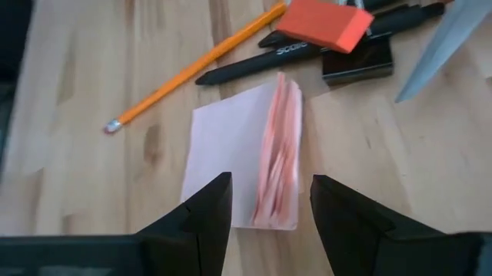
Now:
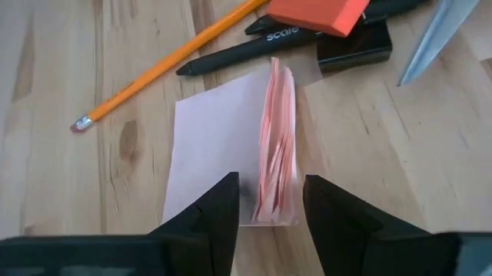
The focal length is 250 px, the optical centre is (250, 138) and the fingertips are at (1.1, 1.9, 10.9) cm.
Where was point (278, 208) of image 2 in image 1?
[276, 212]
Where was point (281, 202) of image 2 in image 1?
[279, 207]
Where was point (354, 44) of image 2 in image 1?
[358, 60]
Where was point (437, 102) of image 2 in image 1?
[441, 118]
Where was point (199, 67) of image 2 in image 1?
[214, 78]
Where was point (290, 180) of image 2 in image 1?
[290, 186]
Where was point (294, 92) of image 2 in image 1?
[300, 104]
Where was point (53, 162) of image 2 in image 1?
[87, 160]
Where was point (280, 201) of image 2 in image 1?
[279, 206]
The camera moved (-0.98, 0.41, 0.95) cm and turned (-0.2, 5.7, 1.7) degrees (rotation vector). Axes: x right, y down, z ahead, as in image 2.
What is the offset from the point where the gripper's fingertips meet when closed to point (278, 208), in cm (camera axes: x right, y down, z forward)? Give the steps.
Same point in image 1: (276, 212)
Lens distortion: small
Without the rotation = (276, 212) rotated by (0.2, -5.7, -1.7) degrees = (253, 210)
Parallax in x = 253 − 278 = -25 px
Pixels from centre = 253 − 250 = 3 px
Depth = (focal length × move right − pixels from centre × move ahead) / parallax = (250 × (-0.98) − 3 × 0.95) / (-25) = (-245 − 2.85) / (-25) = -247.85 / (-25) = 9.9 cm
Right of the camera = (x − centre x) × depth / focal length = (278 − 250) × 9.9 / 250 = 1.1 cm
Down from the camera = (y − centre y) × depth / focal length = (208 − 138) × 9.9 / 250 = 2.8 cm
Offset = (right, down, depth) − fingertips = (1.1, 2.8, 9.9) − (1.1, 1.9, 10.9) = (0.0, 0.9, -1.0) cm
Between the fingers? yes
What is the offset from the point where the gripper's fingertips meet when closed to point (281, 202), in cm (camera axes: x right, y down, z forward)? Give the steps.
Same point in image 1: (279, 207)
Lens distortion: small
Without the rotation = (279, 207) rotated by (0.2, -5.7, -1.7) degrees = (256, 205)
Parallax in x = 256 − 281 = -25 px
Pixels from centre = 256 − 250 = 6 px
Depth = (focal length × move right − pixels from centre × move ahead) / parallax = (250 × (-0.98) − 6 × 0.95) / (-25) = (-245 − 5.7) / (-25) = -250.7 / (-25) = 10.0 cm
Right of the camera = (x − centre x) × depth / focal length = (281 − 250) × 10.0 / 250 = 1.2 cm
Down from the camera = (y − centre y) × depth / focal length = (202 − 138) × 10.0 / 250 = 2.6 cm
Offset = (right, down, depth) − fingertips = (1.2, 2.6, 10.0) − (1.1, 1.9, 10.9) = (0.1, 0.7, -0.9) cm
Between the fingers? yes
